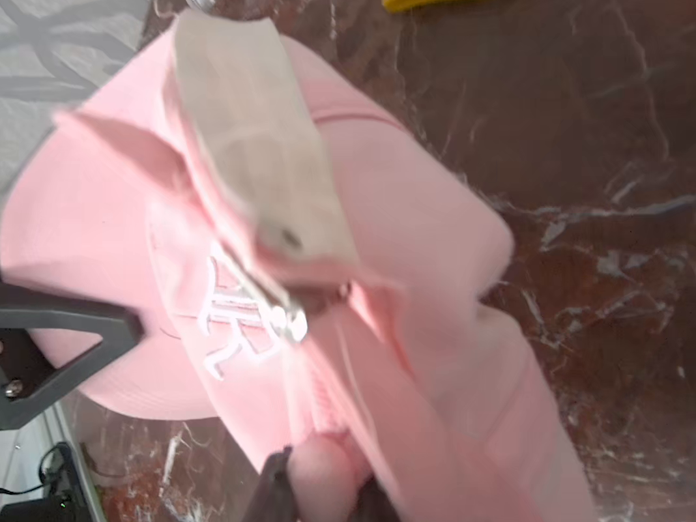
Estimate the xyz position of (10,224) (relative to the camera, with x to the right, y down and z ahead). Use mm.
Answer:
(-155, -16, 191)

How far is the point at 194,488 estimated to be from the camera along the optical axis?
334 mm

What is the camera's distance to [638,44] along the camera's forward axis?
17.0 cm

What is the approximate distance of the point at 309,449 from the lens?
0.266 ft

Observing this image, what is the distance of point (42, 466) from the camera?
0.52 metres

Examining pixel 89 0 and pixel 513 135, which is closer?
pixel 513 135

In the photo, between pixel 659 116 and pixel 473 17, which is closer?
pixel 659 116

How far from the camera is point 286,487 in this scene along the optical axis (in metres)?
0.08

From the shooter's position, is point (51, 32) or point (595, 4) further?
point (51, 32)

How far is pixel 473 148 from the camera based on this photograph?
0.21 meters

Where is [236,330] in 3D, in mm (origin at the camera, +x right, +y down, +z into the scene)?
(-44, 25, 172)

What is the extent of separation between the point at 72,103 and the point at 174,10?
23.7cm

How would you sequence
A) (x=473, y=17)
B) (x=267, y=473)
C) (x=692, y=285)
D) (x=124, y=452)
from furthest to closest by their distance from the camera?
(x=124, y=452) → (x=473, y=17) → (x=692, y=285) → (x=267, y=473)

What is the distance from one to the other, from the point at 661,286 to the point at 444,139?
0.11 metres

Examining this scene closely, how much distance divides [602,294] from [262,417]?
0.13 m

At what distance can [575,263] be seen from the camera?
0.582 feet

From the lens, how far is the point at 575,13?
0.19m

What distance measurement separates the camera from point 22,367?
20.0 cm

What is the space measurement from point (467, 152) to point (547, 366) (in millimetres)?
95

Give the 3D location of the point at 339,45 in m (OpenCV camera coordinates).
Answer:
(-0.006, -0.137, 0.288)

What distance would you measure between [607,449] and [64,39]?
2.452 feet

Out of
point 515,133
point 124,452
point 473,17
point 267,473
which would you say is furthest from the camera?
point 124,452

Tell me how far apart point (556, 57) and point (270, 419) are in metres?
0.18
